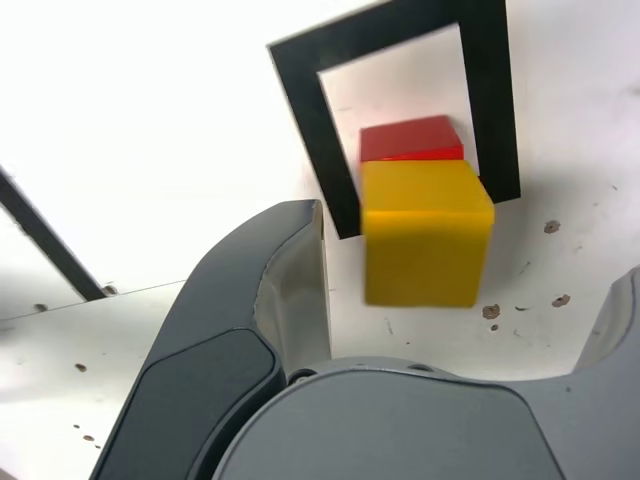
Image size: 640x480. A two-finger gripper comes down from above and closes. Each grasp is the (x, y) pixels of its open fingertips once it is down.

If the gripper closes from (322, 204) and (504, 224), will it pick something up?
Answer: Yes

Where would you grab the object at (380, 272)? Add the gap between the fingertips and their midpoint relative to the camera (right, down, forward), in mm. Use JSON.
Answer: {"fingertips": [[333, 218], [498, 211]], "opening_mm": 62, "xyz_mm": [37, -10, 149]}

